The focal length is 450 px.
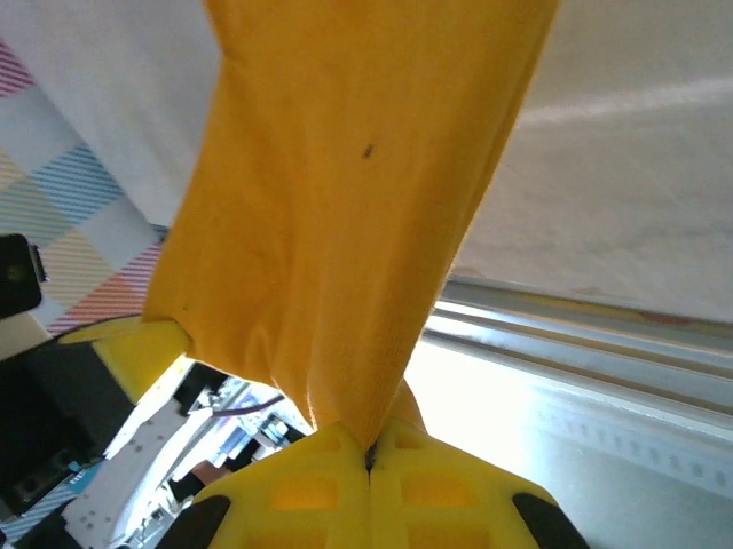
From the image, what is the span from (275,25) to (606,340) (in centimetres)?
23.1

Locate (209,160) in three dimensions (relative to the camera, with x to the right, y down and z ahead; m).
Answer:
(-0.076, -0.058, 0.223)

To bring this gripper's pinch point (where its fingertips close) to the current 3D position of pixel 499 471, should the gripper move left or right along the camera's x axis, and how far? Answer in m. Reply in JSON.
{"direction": "right", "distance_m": 0.020}

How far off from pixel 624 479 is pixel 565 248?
22.0cm

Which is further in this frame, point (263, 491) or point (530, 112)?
point (530, 112)

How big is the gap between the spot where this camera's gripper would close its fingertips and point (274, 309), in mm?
115

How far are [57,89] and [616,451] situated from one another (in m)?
0.664

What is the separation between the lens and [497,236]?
244mm

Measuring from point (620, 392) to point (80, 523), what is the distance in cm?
51.1

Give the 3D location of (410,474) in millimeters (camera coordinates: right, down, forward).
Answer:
(8, 31, 69)

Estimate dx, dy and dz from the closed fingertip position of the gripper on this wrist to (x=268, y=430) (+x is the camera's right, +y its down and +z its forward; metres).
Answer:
(-0.271, 0.415, 1.212)

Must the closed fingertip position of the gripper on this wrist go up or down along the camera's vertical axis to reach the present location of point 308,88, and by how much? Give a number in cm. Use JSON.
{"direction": "up", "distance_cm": 11.3}

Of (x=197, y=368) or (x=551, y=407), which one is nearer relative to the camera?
(x=551, y=407)

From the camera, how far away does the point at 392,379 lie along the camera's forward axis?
0.090 meters

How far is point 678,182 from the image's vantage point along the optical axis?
16.6 centimetres

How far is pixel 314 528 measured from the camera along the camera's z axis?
57 millimetres

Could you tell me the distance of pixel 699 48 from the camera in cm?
13.6

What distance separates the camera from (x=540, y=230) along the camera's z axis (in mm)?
222

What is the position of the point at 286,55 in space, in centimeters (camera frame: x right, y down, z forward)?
(-3.2, -9.6, 19.4)

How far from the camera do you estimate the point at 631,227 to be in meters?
0.190

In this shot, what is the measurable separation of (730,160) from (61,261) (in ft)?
2.417

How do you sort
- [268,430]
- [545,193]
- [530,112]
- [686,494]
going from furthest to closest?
[268,430] → [686,494] → [545,193] → [530,112]

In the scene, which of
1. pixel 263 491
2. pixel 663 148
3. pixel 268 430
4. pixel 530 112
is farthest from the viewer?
pixel 268 430

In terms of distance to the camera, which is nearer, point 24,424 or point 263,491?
point 263,491

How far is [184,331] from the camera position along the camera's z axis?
22.2 centimetres

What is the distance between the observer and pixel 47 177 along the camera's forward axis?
2.016 feet

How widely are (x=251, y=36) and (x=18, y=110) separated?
1.836ft
